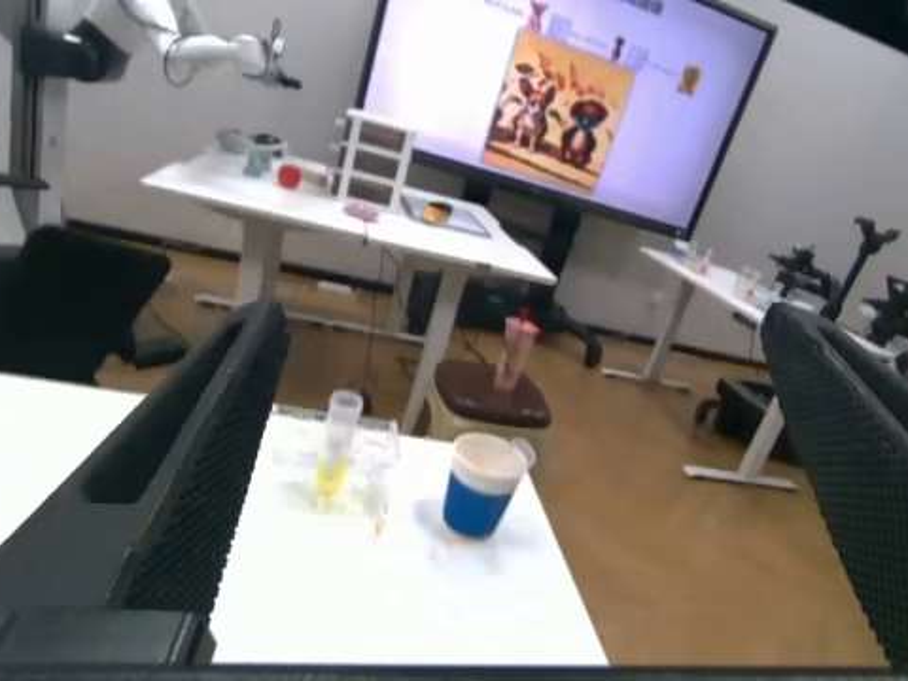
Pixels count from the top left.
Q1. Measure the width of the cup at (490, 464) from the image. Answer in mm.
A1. 65 millimetres.

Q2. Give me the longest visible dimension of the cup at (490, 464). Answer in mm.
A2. 101 millimetres.

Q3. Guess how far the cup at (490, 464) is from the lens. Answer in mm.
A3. 619 millimetres.

